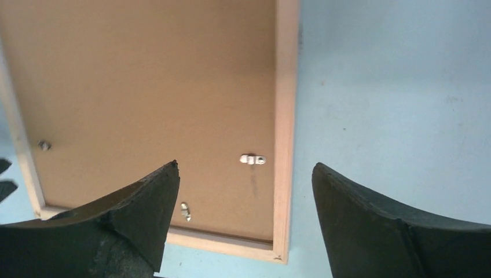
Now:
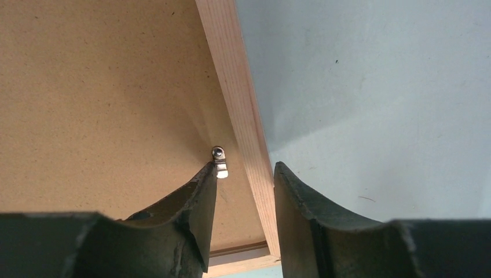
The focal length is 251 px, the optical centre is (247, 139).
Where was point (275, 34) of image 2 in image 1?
[310, 103]
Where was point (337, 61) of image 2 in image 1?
[344, 129]
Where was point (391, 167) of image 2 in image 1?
hidden
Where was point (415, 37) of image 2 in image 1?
[398, 128]
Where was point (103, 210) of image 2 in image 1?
hidden
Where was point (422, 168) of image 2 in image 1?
hidden
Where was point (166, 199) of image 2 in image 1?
on the gripper
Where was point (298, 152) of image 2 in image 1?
[307, 181]
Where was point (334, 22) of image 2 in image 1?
[346, 105]
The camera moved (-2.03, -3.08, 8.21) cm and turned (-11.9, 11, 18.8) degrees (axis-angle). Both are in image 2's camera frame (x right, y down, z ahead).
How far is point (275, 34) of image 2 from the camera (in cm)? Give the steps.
In image 1: (310, 103)
Lens distortion: small
With the camera's turn undone = (310, 103) rotated by (11.9, -11, -18.8) degrees = (239, 38)
Disparity in x = 239 - 275 = -36 px
Pixels from centre = 239 - 247 = -8 px
Depth = (focal length * move right - pixels from centre * move ahead) / disparity = (251 * (-2.03) - (-8) * 8.21) / (-36) = (-509.53 - (-65.68)) / (-36) = -443.85 / (-36) = 12.3 cm
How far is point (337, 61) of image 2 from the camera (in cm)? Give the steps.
In image 1: (344, 129)
Lens distortion: small
With the camera's turn undone = (344, 129) rotated by (11.9, -11, -18.8) degrees = (279, 55)
Disparity in x = 279 - 337 = -58 px
Pixels from centre = 279 - 247 = 32 px
Depth = (focal length * move right - pixels from centre * move ahead) / disparity = (251 * (-2.03) - 32 * 8.21) / (-58) = (-509.53 - 262.72) / (-58) = -772.25 / (-58) = 13.3 cm
